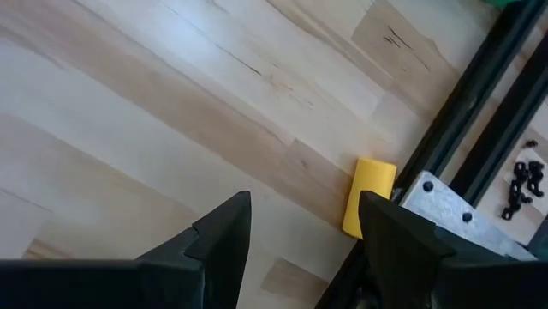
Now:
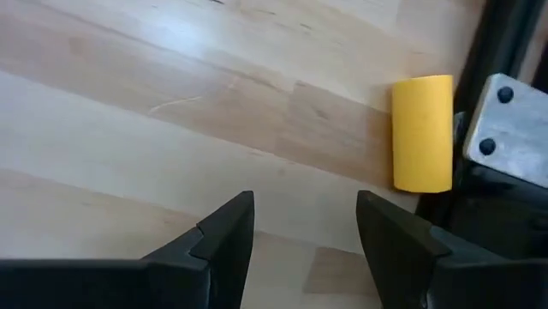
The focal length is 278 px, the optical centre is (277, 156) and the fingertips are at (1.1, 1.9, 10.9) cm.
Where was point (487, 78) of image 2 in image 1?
[420, 171]
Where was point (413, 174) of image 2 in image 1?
[355, 224]
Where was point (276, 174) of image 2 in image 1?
[262, 198]
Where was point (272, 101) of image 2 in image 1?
[275, 148]
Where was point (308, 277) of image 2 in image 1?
[265, 278]
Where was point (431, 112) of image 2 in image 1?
[378, 185]
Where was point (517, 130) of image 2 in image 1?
[431, 210]
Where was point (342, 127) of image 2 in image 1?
[317, 177]
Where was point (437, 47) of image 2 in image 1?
[395, 139]
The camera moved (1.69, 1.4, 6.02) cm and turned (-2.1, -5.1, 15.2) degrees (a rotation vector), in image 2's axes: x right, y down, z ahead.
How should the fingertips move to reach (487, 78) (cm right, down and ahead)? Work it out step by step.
In image 1: (420, 171)
Lens distortion: small
Corrected for the turn = (420, 171) rotated by (2.1, 5.1, -15.2) degrees = (450, 118)
Disparity in y = 118 - 78 = 40 px
Pixels from centre = 118 - 156 = -38 px
Depth = (focal length × move down - pixels from centre × move ahead) / disparity = (278 × 1.4 - (-38) × 6.02) / 40 = (389.2 - (-228.76)) / 40 = 617.96 / 40 = 15.4 cm
Right of the camera ≈ 11.8 cm
Down from the camera ≈ -4.4 cm
From the fingertips = (right, down, depth) - fingertips = (11.8, -4.4, 15.4) - (1.1, 1.9, 10.9) = (10.7, -6.3, 4.5) cm
Would closing now pinch that exact spot? no
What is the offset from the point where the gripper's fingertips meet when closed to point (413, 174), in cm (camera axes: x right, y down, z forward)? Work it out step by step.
In image 1: (355, 224)
Lens distortion: small
Corrected for the turn = (355, 224) rotated by (2.1, 5.1, -15.2) degrees = (396, 189)
Disparity in x = 396 - 413 = -17 px
Pixels from centre = 396 - 277 = 119 px
Depth = (focal length × move right - pixels from centre × move ahead) / disparity = (278 × 1.69 - 119 × 6.02) / (-17) = (469.82 - 716.38) / (-17) = -246.56 / (-17) = 14.5 cm
Right of the camera = (x - centre x) × depth / focal length = (413 - 277) × 14.5 / 278 = 7.1 cm
Down from the camera = (y - centre y) × depth / focal length = (174 - 156) × 14.5 / 278 = 0.9 cm
From the fingertips = (right, down, depth) - fingertips = (7.1, 0.9, 14.5) - (1.1, 1.9, 10.9) = (6.0, -1.0, 3.6) cm
Would closing now pinch that exact spot? no
